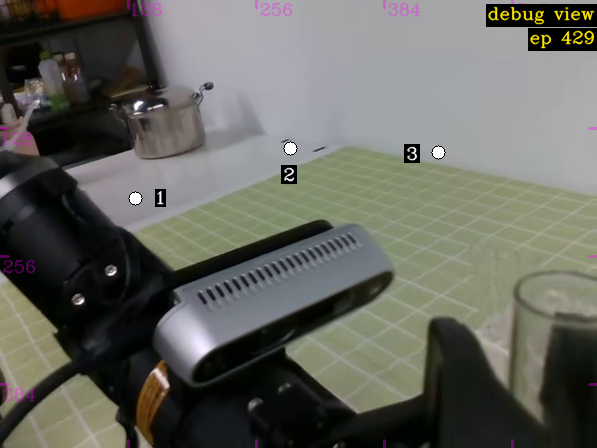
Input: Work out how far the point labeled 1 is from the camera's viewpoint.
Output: 1145 millimeters
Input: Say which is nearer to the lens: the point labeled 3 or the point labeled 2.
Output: The point labeled 3
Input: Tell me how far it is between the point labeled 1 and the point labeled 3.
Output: 598 millimeters
